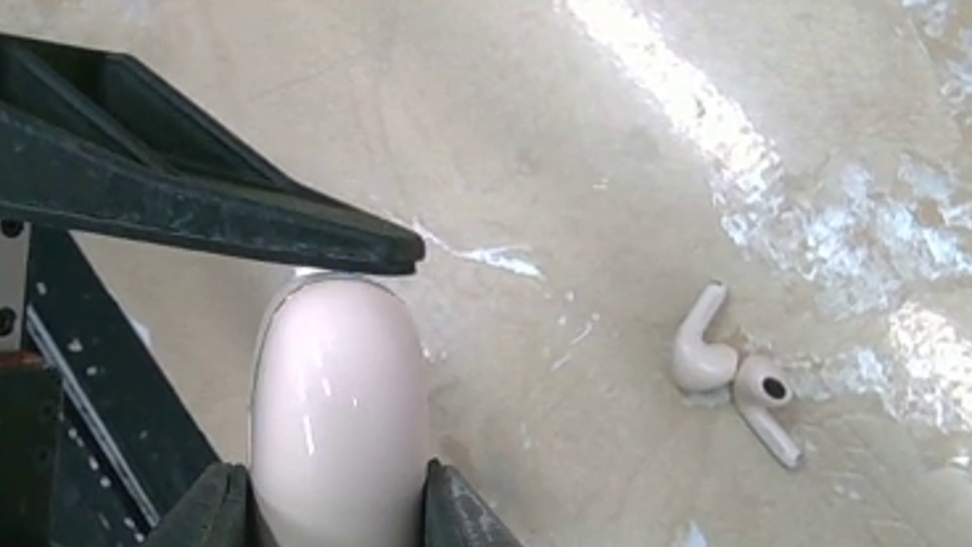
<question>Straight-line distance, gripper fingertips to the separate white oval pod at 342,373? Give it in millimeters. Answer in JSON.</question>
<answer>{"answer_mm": 27}</answer>
